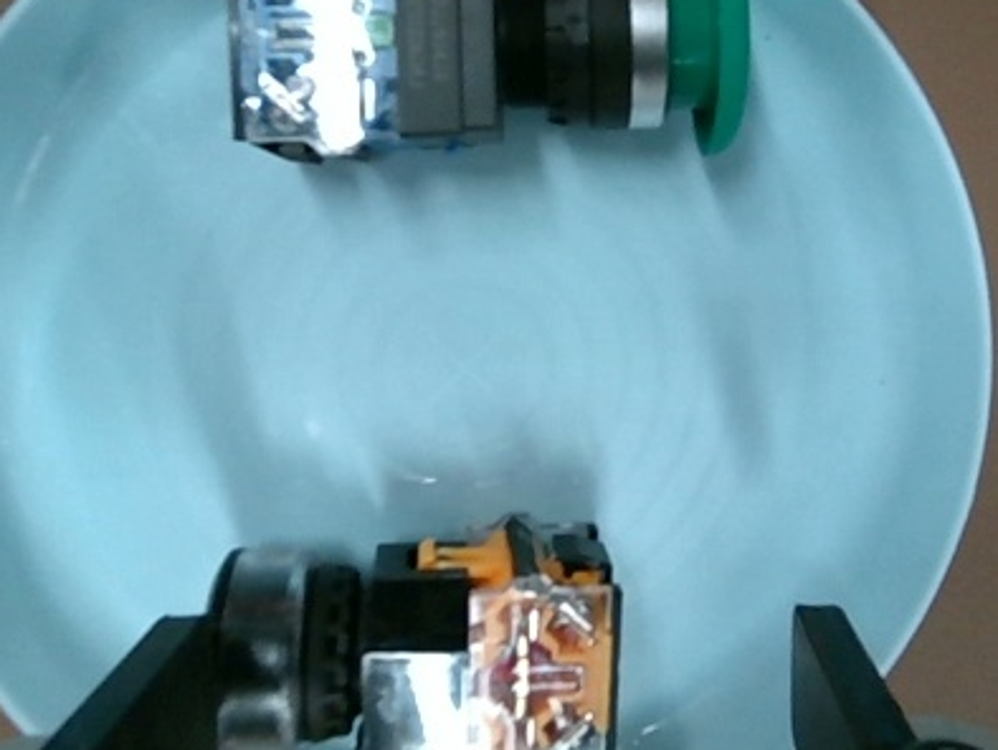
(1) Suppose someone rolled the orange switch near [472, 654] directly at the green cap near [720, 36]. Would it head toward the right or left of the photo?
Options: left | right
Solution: right
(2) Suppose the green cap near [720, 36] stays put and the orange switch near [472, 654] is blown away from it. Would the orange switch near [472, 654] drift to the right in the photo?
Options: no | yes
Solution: no
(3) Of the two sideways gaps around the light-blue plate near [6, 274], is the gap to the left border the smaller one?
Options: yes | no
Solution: yes
